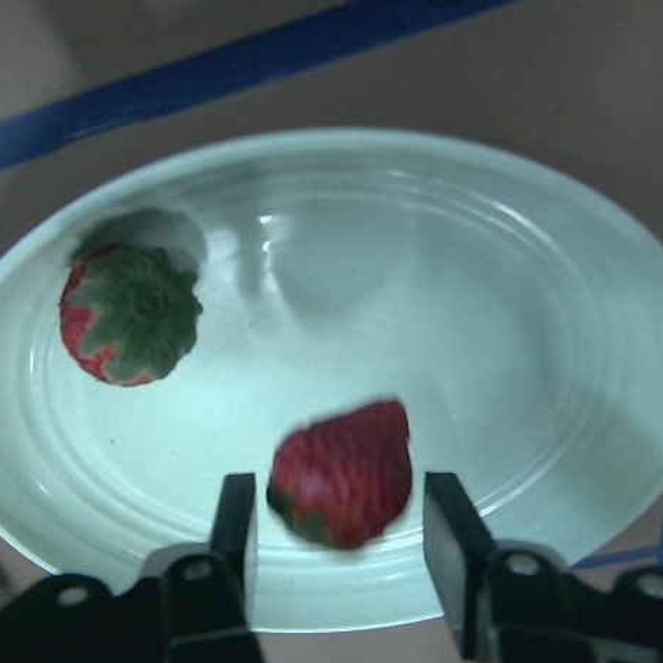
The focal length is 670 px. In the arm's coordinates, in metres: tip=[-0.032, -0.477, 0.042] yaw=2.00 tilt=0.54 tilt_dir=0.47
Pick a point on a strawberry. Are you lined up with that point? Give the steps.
Strawberry: pixel (338, 485)
Spot straight below the gripper: (342, 506)
Gap right in the image ≈ -0.002 m
Gap up in the image ≈ 0.015 m
Image right, in the arm's axes = (cos(yaw), sin(yaw)) = (cos(2.00), sin(2.00)) = (-0.416, 0.909)
Image up, in the arm's axes = (-sin(yaw), cos(yaw)) = (-0.909, -0.416)
Move = gap right * image right + gap up * image up = -0.002 * (-0.416, 0.909) + 0.015 * (-0.909, -0.416) = (-0.013, -0.008) m
New position = tip + move = (-0.032, -0.477) + (-0.013, -0.008) = (-0.045, -0.485) m
Distance to move = sqrt((-0.013)^2 + (-0.008)^2) = 0.015 m
Lined up (within 0.02 m)? 0.015 < 0.02, so yes
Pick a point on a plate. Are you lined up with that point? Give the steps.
Plate: pixel (442, 273)
Spot straight below the gripper: (342, 506)
Gap right in the image ≈ 0.025 m
Gap up in the image ≈ 0.038 m
Image right, in the arm's axes = (cos(yaw), sin(yaw)) = (cos(2.00), sin(2.00)) = (-0.416, 0.909)
Image up, in the arm's axes = (-sin(yaw), cos(yaw)) = (-0.909, -0.416)
Move = gap right * image right + gap up * image up = 0.025 * (-0.416, 0.909) + 0.038 * (-0.909, -0.416) = (-0.045, 0.007) m
New position = tip + move = (-0.032, -0.477) + (-0.045, 0.007) = (-0.077, -0.470) m
Distance to move = sqrt((-0.045)^2 + 0.007^2) = 0.046 m
Lined up (within 0.02 m)? 0.046 >= 0.02, so no
